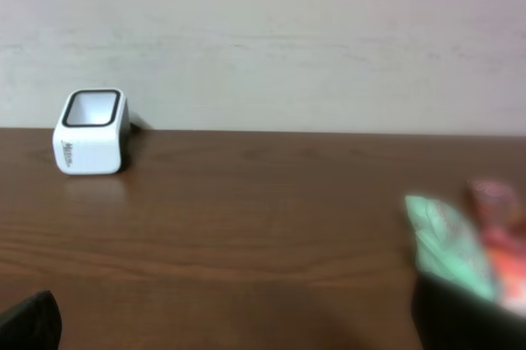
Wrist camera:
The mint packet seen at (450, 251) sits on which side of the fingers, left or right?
Right
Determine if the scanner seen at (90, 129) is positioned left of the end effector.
Yes
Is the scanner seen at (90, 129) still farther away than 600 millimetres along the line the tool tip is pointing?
No
